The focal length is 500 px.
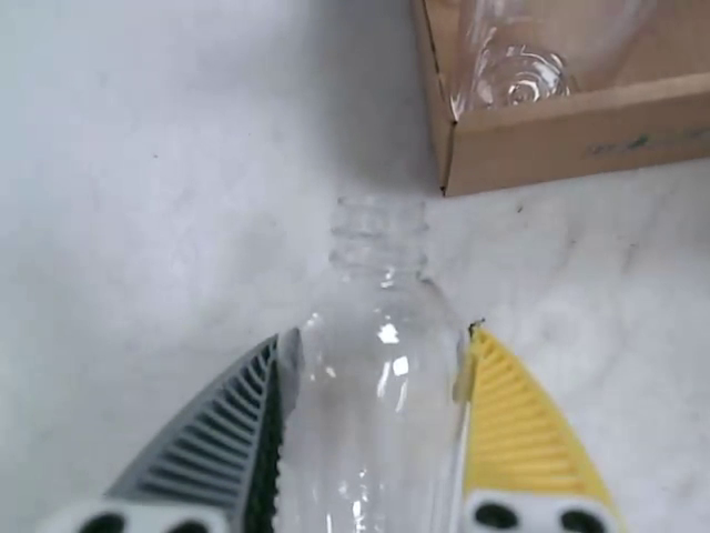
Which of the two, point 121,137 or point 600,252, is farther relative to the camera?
point 121,137

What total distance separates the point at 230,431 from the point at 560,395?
102mm

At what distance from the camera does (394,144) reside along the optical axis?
17.1 cm

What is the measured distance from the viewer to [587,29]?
0.548 ft

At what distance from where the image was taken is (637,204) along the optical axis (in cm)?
15.7

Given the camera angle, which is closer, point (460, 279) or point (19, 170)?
point (460, 279)

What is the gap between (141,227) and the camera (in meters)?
0.180

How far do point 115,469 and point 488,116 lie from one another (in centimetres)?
15.8

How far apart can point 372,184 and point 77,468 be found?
137 mm

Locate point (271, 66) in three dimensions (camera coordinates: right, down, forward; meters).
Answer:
(-0.032, -0.073, 0.184)

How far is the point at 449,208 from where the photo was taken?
0.165 meters

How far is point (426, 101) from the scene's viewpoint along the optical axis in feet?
0.551

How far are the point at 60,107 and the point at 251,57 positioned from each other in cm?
7.8

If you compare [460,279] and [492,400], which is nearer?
[492,400]

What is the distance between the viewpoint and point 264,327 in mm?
165

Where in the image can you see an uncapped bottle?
(379, 255)

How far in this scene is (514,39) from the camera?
0.561ft

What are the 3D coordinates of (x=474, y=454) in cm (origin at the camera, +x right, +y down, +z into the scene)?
(2.1, 3.4, 9.1)
